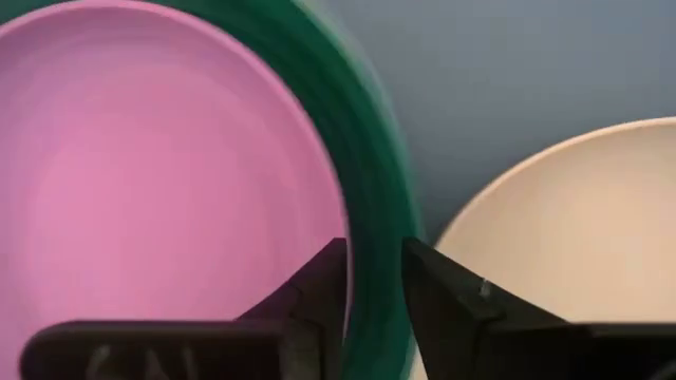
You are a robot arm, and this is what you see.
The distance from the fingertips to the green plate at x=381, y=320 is 3 cm.
